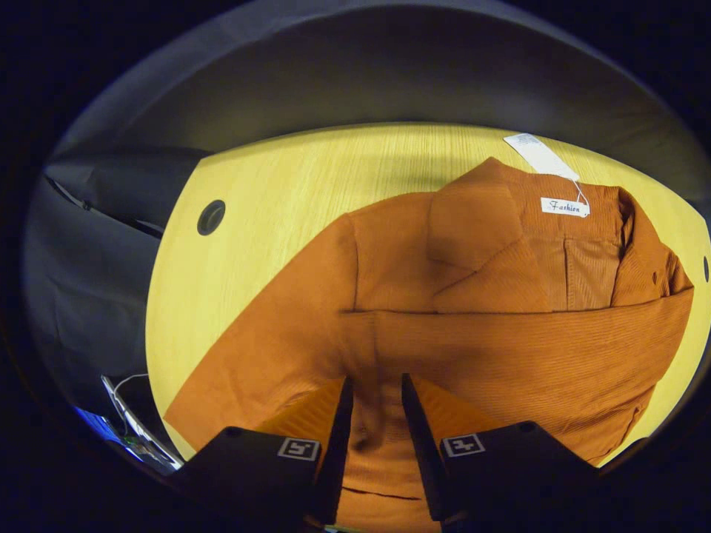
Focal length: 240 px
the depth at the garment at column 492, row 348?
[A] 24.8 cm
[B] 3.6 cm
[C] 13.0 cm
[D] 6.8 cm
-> [C] 13.0 cm
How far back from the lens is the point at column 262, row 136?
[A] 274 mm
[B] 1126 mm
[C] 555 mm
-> [A] 274 mm
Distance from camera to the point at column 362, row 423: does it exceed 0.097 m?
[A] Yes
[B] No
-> [A] Yes
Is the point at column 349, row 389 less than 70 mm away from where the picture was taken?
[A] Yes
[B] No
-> [B] No
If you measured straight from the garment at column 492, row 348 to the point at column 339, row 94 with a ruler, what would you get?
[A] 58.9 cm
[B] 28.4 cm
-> [B] 28.4 cm
